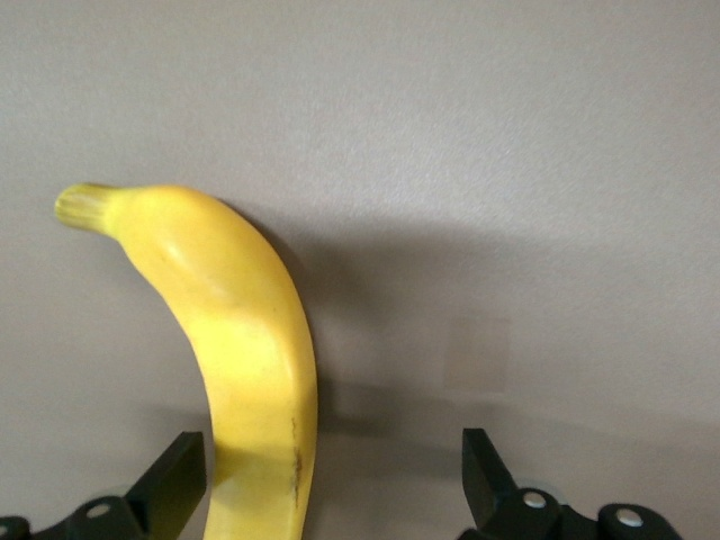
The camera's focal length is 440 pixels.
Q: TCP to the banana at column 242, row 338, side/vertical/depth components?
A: 2.7cm to the left, 4.5cm up and 2.7cm back
